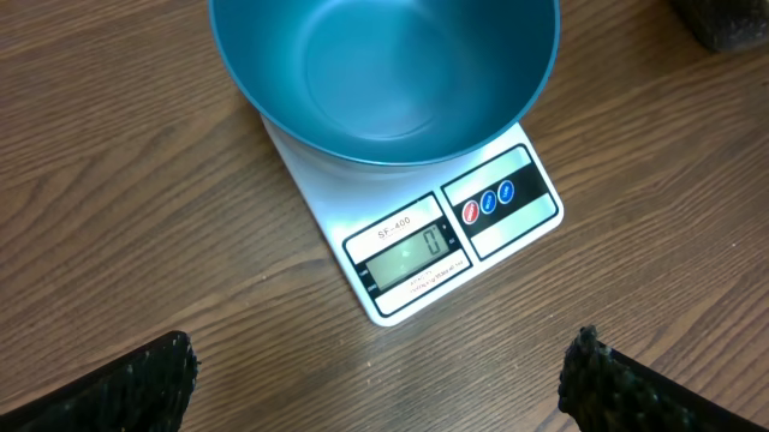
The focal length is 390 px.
Give the up/down error between the gripper's forward axis and the blue bowl seen at <393, 82>, measured in the wrist camera view.
A. 4.1 cm up
B. 4.1 cm down
Answer: A
What lateral offset separates the blue bowl seen at <393, 82> from the gripper's fingertips?
Answer: 0.5 cm to the right
Does the hand's line of travel pass the white scale seen at <421, 223> at a distance of 3 cm or less?
A. No
B. Yes
Answer: A
